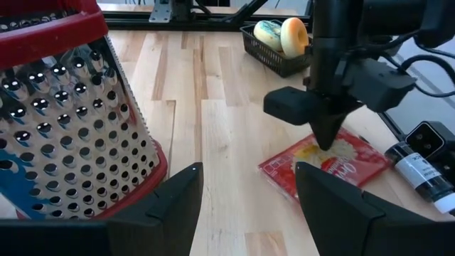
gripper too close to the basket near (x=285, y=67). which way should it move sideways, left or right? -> Left
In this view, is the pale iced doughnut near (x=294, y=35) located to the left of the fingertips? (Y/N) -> N
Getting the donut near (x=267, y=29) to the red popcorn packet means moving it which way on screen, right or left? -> Right
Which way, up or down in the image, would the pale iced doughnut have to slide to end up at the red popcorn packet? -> Down
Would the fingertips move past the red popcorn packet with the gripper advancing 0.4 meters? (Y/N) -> Y
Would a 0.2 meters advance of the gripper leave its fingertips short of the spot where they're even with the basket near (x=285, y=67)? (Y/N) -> Y
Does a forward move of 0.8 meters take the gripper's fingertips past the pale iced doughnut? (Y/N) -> Y
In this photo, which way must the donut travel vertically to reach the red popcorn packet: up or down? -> Down
